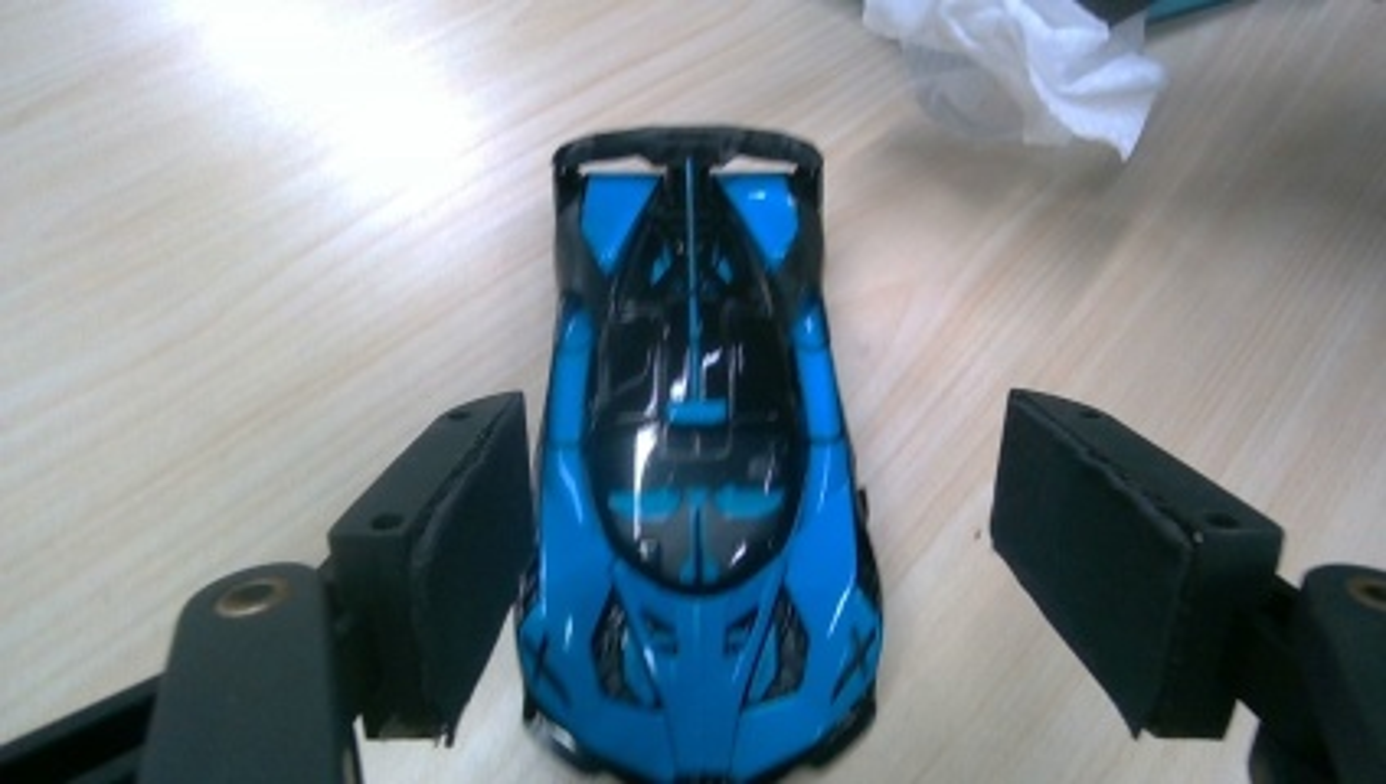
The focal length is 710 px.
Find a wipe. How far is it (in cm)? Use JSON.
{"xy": [1037, 76], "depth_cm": 17.7}
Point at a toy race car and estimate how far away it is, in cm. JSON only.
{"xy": [701, 605], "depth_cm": 13.0}
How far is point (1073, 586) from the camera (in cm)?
7.8
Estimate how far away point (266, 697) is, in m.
0.047
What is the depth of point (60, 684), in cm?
14.1
